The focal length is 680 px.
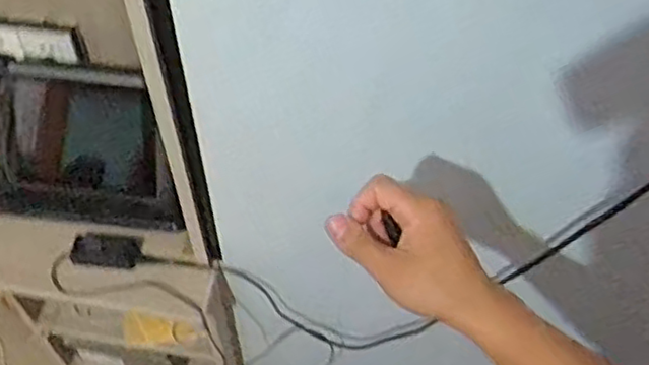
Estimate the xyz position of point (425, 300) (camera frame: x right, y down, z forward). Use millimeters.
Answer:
(71, 84, 482)

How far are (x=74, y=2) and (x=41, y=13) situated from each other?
66mm

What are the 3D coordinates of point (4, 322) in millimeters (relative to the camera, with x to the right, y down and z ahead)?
(-586, 256, 1184)

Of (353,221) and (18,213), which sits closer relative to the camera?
(353,221)

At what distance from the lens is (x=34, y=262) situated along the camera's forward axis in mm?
1002

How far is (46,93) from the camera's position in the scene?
96.8cm

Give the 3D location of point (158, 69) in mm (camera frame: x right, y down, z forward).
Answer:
(-171, -115, 697)

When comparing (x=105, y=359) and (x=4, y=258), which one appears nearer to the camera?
(x=4, y=258)

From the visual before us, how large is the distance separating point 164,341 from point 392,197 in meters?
0.849

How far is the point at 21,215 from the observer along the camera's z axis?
1.032 m

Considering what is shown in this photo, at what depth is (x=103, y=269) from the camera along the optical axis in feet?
3.327

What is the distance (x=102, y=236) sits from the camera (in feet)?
3.344

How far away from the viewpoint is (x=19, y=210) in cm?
103.2

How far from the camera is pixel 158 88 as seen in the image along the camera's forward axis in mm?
719

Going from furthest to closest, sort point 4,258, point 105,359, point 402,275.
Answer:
point 105,359, point 4,258, point 402,275

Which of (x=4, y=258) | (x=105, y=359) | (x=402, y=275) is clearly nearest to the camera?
(x=402, y=275)

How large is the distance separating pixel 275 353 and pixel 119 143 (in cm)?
67.1

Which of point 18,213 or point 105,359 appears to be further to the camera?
point 105,359

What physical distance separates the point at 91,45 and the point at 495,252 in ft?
2.277

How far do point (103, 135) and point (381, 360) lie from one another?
2.503ft

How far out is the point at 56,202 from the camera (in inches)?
40.34

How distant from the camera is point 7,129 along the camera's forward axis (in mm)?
996

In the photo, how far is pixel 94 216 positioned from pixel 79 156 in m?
0.095
